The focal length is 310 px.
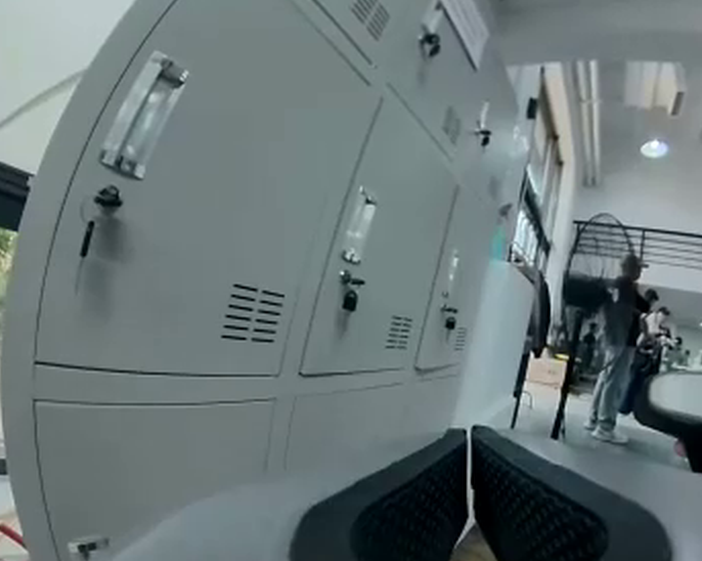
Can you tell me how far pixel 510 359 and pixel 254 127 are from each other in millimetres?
1093

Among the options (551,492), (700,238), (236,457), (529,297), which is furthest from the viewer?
(700,238)

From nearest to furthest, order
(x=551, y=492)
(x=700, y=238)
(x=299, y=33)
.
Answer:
(x=551, y=492), (x=299, y=33), (x=700, y=238)

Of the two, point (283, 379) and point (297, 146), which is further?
point (283, 379)

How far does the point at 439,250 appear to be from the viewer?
2.054 feet

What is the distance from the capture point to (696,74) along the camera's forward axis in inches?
83.57

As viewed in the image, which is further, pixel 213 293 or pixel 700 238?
pixel 700 238

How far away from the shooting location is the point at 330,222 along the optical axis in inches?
16.49

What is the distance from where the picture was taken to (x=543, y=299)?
7.515ft

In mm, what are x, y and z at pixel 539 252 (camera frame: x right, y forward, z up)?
(3067, 4445, 472)

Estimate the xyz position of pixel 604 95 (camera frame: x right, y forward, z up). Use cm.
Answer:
(397.8, 351.0, 324.1)

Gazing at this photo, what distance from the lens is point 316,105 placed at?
1.206 ft

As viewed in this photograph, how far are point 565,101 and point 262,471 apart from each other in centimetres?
546.9

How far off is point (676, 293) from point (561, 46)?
6.02 m

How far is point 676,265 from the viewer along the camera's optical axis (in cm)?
383.8

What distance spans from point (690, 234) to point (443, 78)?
6859 millimetres

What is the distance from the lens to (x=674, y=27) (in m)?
0.67

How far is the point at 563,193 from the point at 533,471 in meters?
6.42

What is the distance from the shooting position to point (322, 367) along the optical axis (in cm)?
44.4

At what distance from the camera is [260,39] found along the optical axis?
299 millimetres

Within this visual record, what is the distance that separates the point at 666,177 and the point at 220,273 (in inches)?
291.44

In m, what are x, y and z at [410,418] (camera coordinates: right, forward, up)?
(0.116, 0.639, -0.303)

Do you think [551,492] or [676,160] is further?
[676,160]
